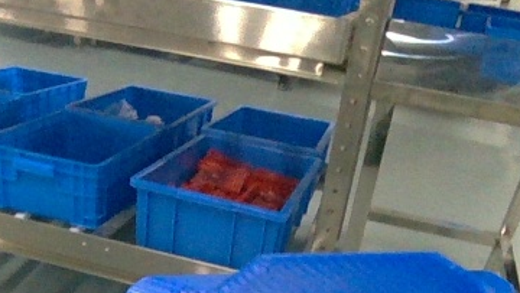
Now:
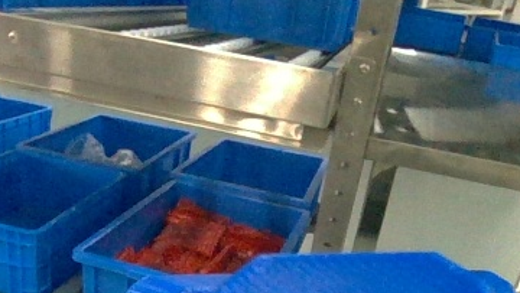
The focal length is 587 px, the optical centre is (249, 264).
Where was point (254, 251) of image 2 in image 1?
[275, 192]
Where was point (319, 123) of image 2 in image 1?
[334, 60]
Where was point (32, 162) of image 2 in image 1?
[80, 120]
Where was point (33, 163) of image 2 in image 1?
[81, 121]
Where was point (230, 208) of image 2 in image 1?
[252, 156]
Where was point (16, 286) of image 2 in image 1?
[78, 214]
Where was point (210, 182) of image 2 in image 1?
[234, 135]
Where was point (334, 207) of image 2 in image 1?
[345, 138]
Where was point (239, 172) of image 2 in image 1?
[255, 135]
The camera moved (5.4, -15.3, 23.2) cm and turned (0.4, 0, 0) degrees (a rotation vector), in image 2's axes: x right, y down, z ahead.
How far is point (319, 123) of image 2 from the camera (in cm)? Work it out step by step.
In image 1: (334, 60)
Lens distortion: small
Without the rotation = (334, 60) rotated by (-0.4, 0, 0) degrees = (334, 65)
Parallax in y = 65 − 123 = -58 px
Pixels from centre = 65 − 264 = -199 px
Depth = (focal length × move down − pixels from centre × move ahead) ÷ parallax = (587 × (-15.3) − (-199) × 23.2) ÷ (-58) = (-8981.1 − (-4616.8)) ÷ (-58) = -4364.3 ÷ (-58) = 75.2 cm
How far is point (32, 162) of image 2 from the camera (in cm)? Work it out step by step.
In image 1: (80, 120)
Lens distortion: small
Without the rotation = (80, 120) rotated by (-0.4, 0, 0) degrees = (80, 124)
Parallax in x = 80 − 32 = 48 px
Pixels from centre = 80 − 249 = -169 px
Depth = (focal length × move right − pixels from centre × move ahead) ÷ parallax = (587 × 5.4 − (-169) × 23.2) ÷ 48 = (3169.8 − (-3920.8)) ÷ 48 = 7090.6 ÷ 48 = 147.7 cm
